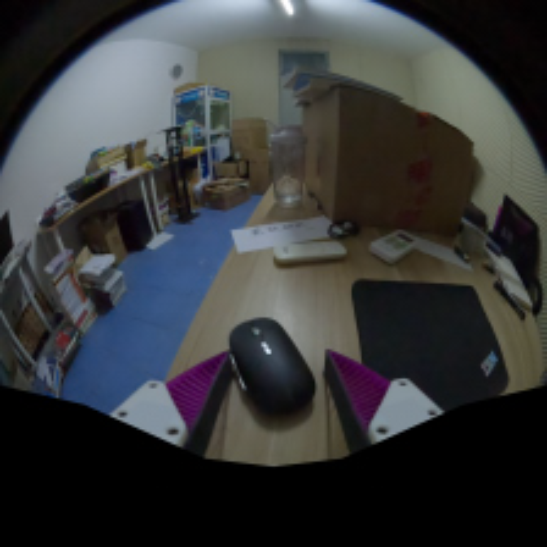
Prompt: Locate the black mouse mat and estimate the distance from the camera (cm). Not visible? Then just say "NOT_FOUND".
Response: (428, 333), 20 cm

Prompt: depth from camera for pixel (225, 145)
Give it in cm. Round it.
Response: roughly 290 cm

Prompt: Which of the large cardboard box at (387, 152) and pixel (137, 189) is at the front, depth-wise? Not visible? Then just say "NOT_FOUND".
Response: the large cardboard box at (387, 152)

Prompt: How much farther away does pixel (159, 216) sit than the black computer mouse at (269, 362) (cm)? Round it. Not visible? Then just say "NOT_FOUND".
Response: roughly 192 cm

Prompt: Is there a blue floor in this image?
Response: yes

